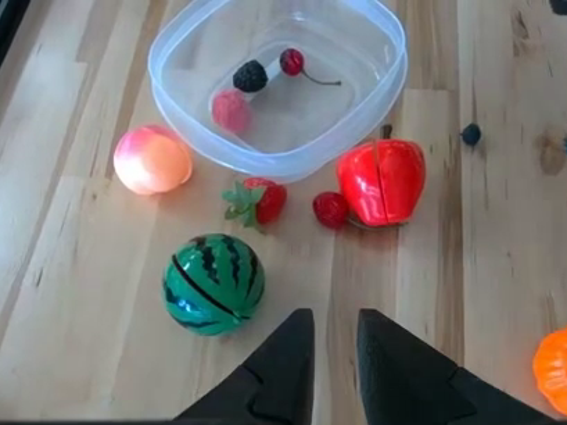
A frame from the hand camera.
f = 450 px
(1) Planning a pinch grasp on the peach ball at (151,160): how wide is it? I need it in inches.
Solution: Around 2.0 in across.
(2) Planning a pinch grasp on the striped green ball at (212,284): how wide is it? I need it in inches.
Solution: Around 2.3 in across.
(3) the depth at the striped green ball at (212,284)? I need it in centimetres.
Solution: 25.0 cm, roughly.
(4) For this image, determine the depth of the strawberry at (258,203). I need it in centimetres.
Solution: Maybe 30.5 cm.
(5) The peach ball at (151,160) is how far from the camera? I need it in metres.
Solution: It's roughly 0.310 m from the lens.
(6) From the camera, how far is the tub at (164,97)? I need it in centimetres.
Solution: 36.8 cm, roughly.
